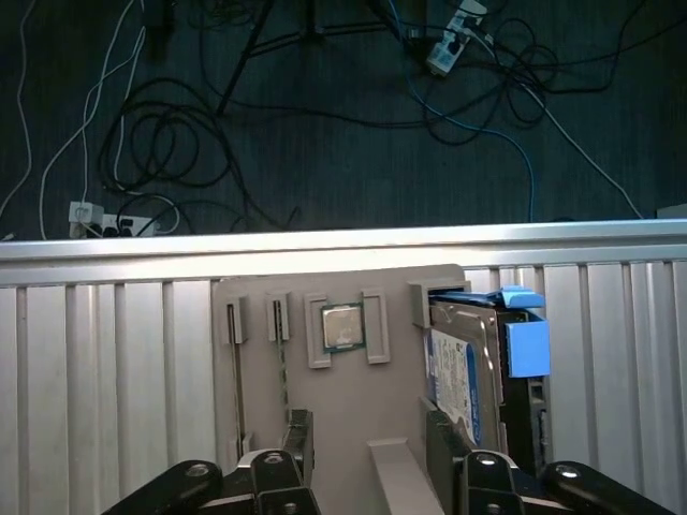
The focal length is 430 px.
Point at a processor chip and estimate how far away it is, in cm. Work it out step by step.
Pixel: (341, 325)
Opposite edges: (341, 304), (344, 349)
Span in the image = √((344 − 341)² + (349 − 304)²) = 45 px
Actual span ≈ 3.6 cm
Distance from the camera = focal length × actual span ÷ span in the image = 430 × 3.6 ÷ 45 = 34.4 cm
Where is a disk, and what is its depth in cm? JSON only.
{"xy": [464, 370], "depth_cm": 25.3}
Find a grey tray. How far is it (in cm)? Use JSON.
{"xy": [392, 366], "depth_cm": 34.8}
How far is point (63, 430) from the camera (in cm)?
34.0
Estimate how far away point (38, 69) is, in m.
1.169
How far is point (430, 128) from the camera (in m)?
1.203
